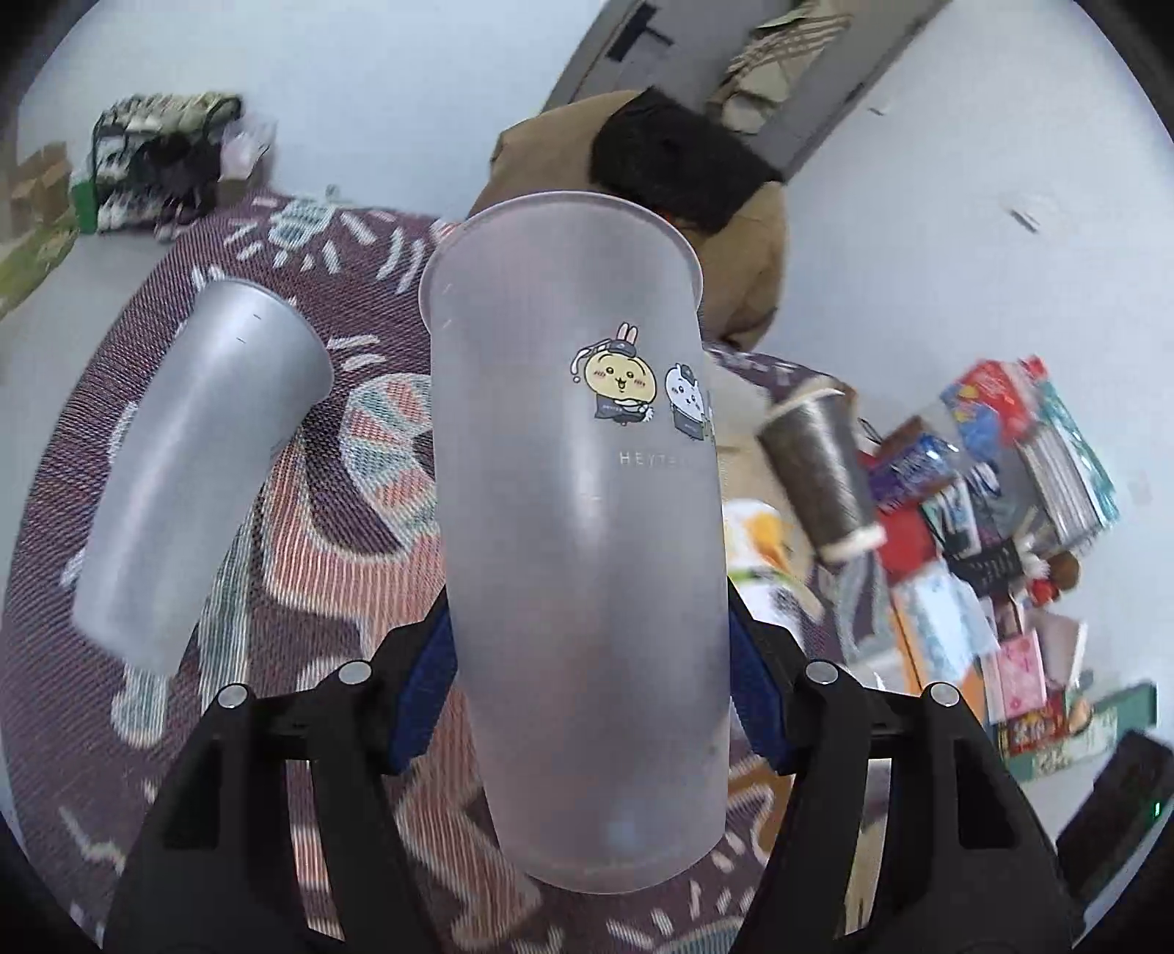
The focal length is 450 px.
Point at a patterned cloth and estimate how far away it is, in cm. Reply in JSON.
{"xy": [332, 561], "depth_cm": 18.6}
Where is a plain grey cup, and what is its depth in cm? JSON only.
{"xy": [234, 385], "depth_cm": 13.7}
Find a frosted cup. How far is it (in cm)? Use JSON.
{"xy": [580, 494], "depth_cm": 8.5}
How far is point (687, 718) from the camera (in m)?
0.08
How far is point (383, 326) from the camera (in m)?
0.26
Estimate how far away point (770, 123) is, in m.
1.13
